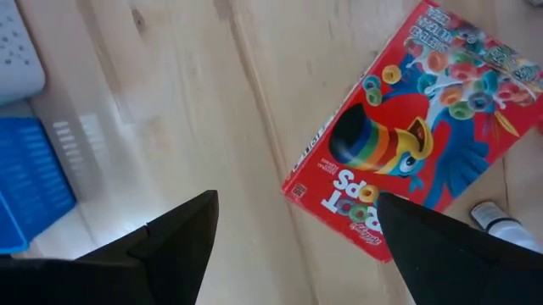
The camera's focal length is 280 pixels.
Input: Say how far the spot at 93,227 is from the red cereal box @ 416,165. A rough figure will do.
Output: 287 mm
Input: From the camera's point of view, how much farther is the spot at 93,227 than the red cereal box @ 416,165? A rough figure will do.
Output: 129 mm
Input: Quick one: the spot at 278,289 nearer the lens than the spot at 279,91?
Output: No
